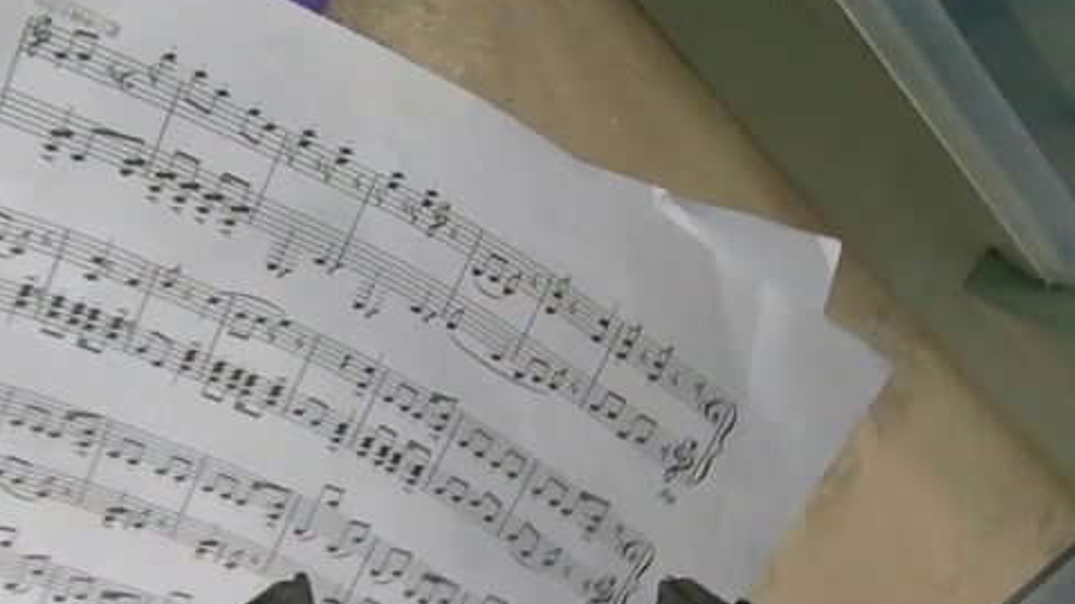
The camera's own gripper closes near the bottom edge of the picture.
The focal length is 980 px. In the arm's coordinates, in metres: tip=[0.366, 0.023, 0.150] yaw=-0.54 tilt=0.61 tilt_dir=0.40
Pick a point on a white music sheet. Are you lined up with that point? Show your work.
White music sheet: at (268, 333)
Spot straight below the gripper: (330, 422)
Offset right in the image ~ -0.012 m
Offset up in the image ~ 0.022 m
Image right, in the arm's axes = (cos(yaw), sin(yaw)) = (cos(-0.54), sin(-0.54)) = (0.858, -0.514)
Image up, in the arm's axes = (-sin(yaw), cos(yaw)) = (0.514, 0.858)
Move = offset right * image right + offset up * image up = -0.012 * (0.858, -0.514) + 0.022 * (0.514, 0.858) = (0.001, 0.025) m
Goal = tip + move = (0.366, 0.023) + (0.001, 0.025) = (0.367, 0.048) m
Length of the move = sqrt(0.001**2 + 0.025**2) = 0.025 m
Lined up (within 0.02 m)? 0.025 >= 0.02, so no
